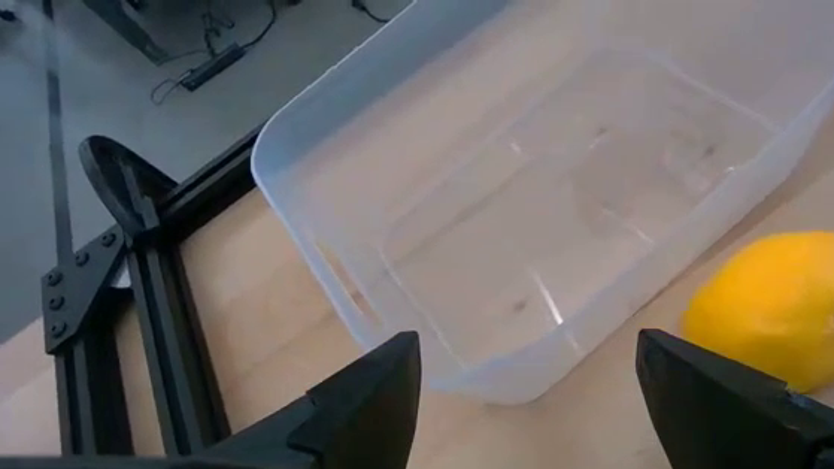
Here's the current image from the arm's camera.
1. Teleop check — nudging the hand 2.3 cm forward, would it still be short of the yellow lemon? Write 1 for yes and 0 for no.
1
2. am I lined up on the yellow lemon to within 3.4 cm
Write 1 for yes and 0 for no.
0
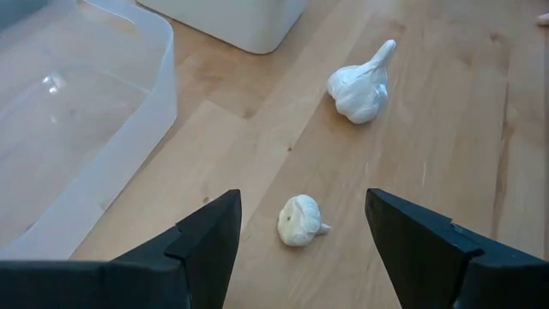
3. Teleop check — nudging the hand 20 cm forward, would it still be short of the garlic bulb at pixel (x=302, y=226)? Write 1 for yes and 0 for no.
0
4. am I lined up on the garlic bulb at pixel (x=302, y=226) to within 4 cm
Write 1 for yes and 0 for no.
0
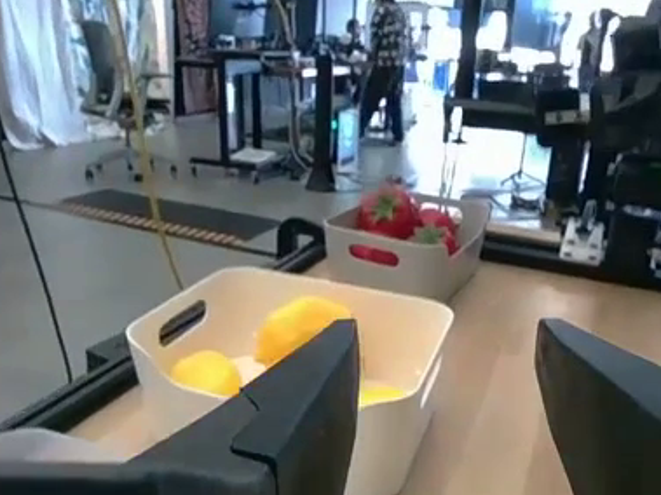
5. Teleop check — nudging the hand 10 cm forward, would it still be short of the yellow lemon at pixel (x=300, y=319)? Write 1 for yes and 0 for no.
1
